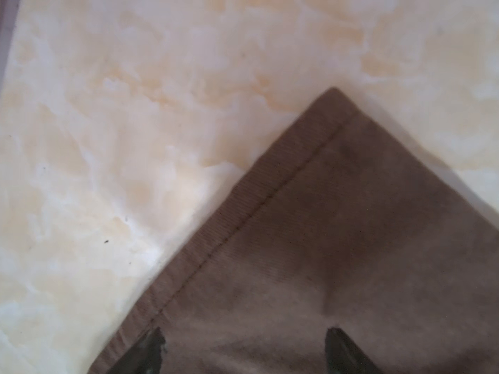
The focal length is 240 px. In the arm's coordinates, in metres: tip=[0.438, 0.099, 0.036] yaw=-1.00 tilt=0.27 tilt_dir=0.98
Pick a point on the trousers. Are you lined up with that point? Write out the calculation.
Trousers: pixel (357, 236)
Spot straight below the gripper: (245, 313)
Gap right in the picture ~ 0.048 m
Gap up in the picture ~ 0.037 m
Picture right, in the arm's axes = (cos(yaw), sin(yaw)) = (cos(-1.00), sin(-1.00)) = (0.540, -0.841)
Picture up, in the arm's axes = (-sin(yaw), cos(yaw)) = (0.841, 0.540)
Move = gap right * picture right + gap up * picture up = 0.048 * (0.540, -0.841) + 0.037 * (0.841, 0.540) = (0.057, -0.020) m
Target = tip + move = (0.438, 0.099) + (0.057, -0.020) = (0.495, 0.079) m
Length of the move = sqrt(0.057**2 + (-0.020)**2) = 0.060 m
Lined up (within 0.02 m)? 0.060 >= 0.02, so no
